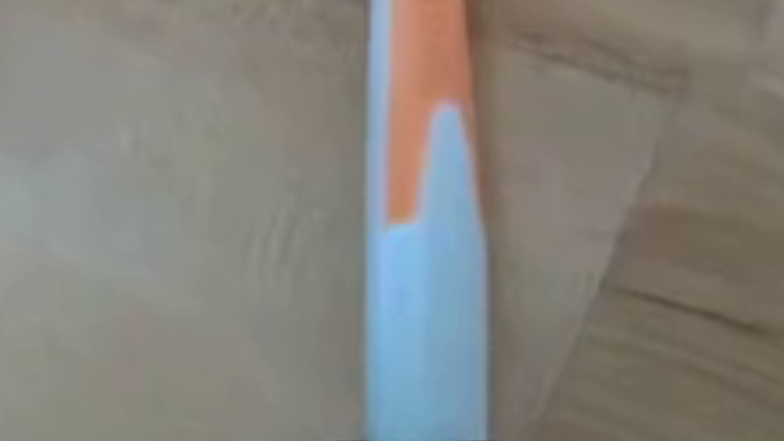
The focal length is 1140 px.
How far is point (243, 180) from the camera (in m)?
0.12
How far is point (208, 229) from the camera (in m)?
0.12
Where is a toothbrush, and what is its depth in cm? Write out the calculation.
Location: (421, 141)
Edges: (369, 264), (485, 262)
Span in pixels = √((485 - 369)² + (264 - 262)²) = 116 px
Real span ≈ 1.1 cm
Distance = focal length × real span / span in pixels = 1140 × 1.1 / 116 = 10.8 cm
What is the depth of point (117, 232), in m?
0.13
